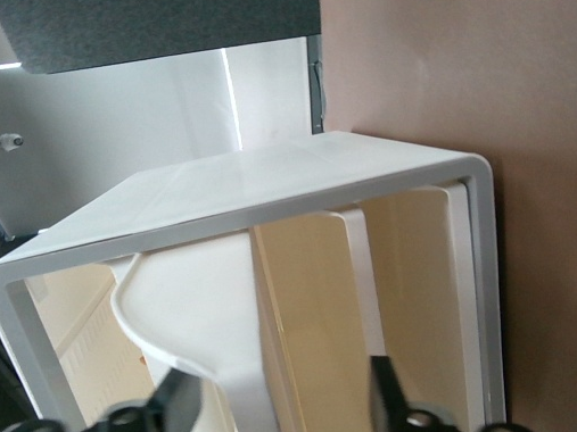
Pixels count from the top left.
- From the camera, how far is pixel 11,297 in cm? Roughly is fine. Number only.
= 24
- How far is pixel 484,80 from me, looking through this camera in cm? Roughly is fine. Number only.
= 26
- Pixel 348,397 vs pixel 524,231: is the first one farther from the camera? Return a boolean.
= true
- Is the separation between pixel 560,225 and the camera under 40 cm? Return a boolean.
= true
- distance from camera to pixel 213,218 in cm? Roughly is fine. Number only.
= 24
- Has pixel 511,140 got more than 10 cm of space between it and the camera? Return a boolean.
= true
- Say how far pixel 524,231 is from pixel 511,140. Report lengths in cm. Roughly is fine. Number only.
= 5
